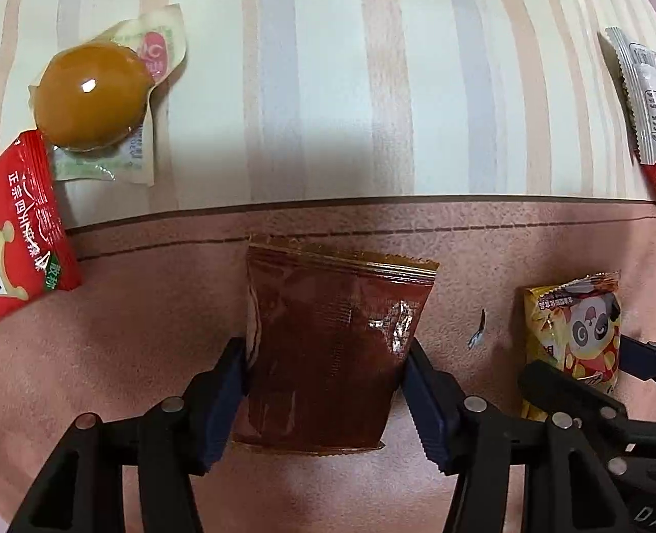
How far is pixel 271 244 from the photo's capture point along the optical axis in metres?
0.091

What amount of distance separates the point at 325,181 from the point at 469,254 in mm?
65

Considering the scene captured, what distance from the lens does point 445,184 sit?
110mm

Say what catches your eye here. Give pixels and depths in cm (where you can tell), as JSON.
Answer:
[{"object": "red spicy-strip packet", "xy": [4, 241]}, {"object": "striped cloth", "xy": [320, 68], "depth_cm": 9.5}, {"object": "brown translucent snack packet", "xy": [335, 348], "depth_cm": 9.6}, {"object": "white packet", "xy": [646, 99]}, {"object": "pink cloth", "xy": [167, 323]}, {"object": "yellow packet", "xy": [575, 333]}]

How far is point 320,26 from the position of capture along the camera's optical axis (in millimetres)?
90

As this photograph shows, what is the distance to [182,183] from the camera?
0.332ft

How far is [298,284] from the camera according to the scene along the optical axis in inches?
3.64

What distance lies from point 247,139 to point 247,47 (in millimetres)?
36

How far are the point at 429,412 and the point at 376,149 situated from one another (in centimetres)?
8.7

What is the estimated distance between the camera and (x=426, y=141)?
0.345 ft

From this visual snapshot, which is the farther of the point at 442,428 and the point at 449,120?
the point at 449,120

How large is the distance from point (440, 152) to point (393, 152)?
0.74 inches

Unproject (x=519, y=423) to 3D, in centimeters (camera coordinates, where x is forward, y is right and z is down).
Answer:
(6.5, 5.1, 4.2)

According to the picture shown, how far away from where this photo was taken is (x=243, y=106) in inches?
3.78

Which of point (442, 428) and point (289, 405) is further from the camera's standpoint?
point (289, 405)

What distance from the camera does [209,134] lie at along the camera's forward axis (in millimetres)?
97

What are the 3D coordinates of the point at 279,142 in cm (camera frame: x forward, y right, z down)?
(10.1, -1.7, -4.2)

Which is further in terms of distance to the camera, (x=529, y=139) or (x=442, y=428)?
(x=529, y=139)
